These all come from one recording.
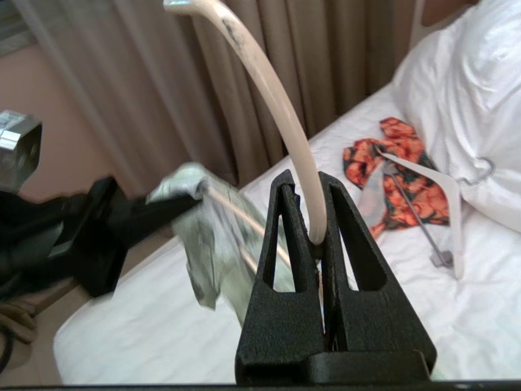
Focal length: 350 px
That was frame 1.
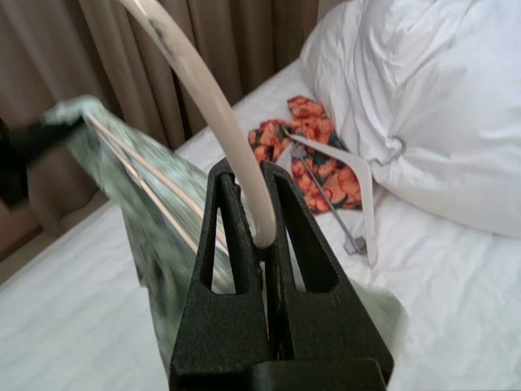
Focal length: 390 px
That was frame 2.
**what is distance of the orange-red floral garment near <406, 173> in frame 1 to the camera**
1.01m.

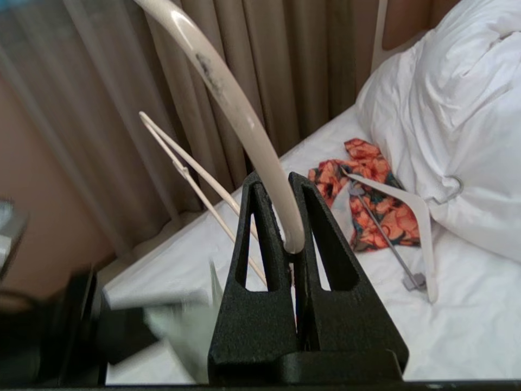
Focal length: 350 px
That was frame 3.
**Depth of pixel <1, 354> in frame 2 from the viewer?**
Depth: 0.81m.

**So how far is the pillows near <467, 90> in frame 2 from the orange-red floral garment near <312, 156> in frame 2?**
0.40m or so.

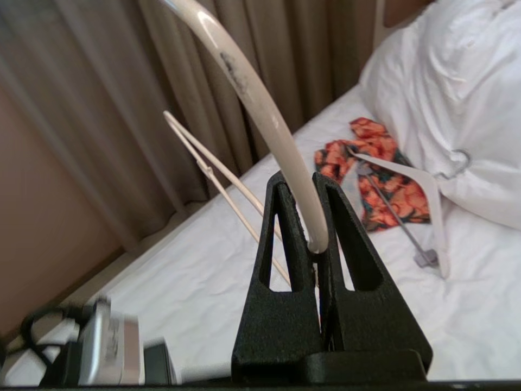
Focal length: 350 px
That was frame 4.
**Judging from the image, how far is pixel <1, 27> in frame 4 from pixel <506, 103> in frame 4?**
About 1.54m.

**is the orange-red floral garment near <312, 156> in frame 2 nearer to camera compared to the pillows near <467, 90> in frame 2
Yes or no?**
no

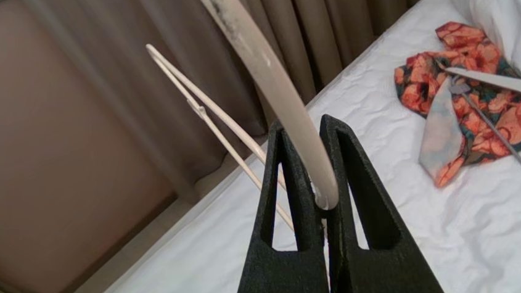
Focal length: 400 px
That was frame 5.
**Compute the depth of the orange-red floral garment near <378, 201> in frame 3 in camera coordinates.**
Depth: 0.99m.

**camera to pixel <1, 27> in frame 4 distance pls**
Close to 1.21m.

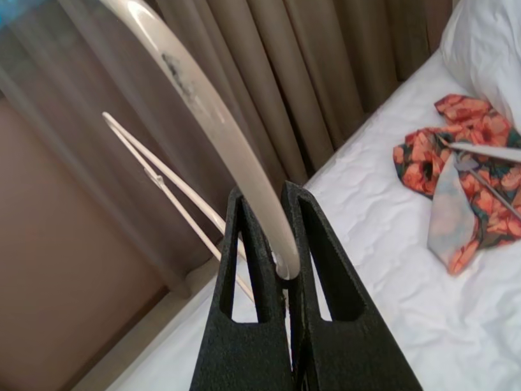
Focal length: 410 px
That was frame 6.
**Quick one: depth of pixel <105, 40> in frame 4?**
About 1.47m from the camera.

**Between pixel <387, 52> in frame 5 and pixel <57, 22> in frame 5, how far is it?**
That's roughly 1.07m.

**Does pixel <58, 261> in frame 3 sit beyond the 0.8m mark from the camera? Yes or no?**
yes

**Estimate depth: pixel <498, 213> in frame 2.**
Pixel <498, 213> in frame 2 sits about 0.88m away.

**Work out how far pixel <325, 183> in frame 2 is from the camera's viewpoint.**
1.04m.

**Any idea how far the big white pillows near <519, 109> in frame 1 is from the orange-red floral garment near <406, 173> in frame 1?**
The distance is about 0.33m.

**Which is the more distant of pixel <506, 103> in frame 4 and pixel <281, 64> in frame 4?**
Pixel <281, 64> in frame 4.

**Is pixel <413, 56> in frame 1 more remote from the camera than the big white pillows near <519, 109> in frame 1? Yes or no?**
yes

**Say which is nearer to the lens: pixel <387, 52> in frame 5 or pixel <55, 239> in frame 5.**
Pretty sure it's pixel <387, 52> in frame 5.

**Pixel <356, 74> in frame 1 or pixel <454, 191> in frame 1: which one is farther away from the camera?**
Pixel <356, 74> in frame 1 is further.

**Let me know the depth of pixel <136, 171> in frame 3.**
Looks like 1.81m.

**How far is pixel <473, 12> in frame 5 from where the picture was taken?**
Close to 0.98m.

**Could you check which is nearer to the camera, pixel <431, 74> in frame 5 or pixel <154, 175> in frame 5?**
Looks like pixel <431, 74> in frame 5.

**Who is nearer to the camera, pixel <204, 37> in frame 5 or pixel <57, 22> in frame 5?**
Pixel <57, 22> in frame 5 is closer to the camera.

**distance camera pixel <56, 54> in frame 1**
Roughly 1.33m.

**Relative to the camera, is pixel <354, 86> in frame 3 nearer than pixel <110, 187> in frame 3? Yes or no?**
no

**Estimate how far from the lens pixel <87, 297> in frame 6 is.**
Pixel <87, 297> in frame 6 sits about 1.68m away.

